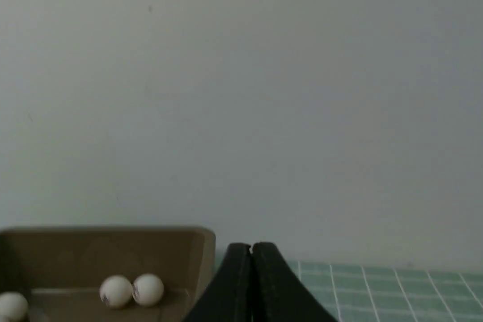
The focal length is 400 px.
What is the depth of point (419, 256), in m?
0.619
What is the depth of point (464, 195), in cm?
57.1
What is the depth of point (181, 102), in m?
0.561
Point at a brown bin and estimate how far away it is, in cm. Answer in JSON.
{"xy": [50, 263], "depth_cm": 56.2}
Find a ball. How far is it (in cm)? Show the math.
Pixel: (147, 284)
Opposite edges: (133, 290), (163, 290)
Apparent size = 163 − 133 = 30 px
Actual size ≈ 3.9 cm
Depth = focal length × actual size ÷ apparent size = 400 × 3.9 ÷ 30 = 52.0 cm
